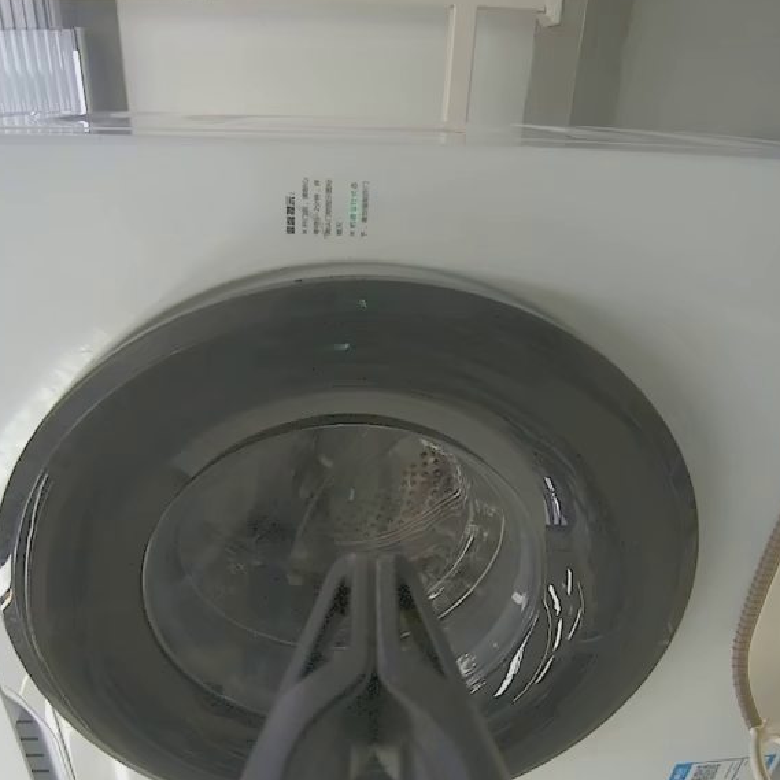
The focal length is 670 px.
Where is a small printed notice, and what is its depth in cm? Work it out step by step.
Location: (322, 202)
Edges: (284, 208), (369, 208)
Span in pixels = 369 - 284 = 85 px
Real span ≈ 4.5 cm
Depth = focal length * real span / span in pixels = 670 * 4.5 / 85 = 35.5 cm
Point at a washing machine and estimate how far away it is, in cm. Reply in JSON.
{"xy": [200, 352], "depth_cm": 33.9}
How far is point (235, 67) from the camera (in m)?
1.019
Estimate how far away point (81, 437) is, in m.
0.362
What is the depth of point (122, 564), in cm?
43.8
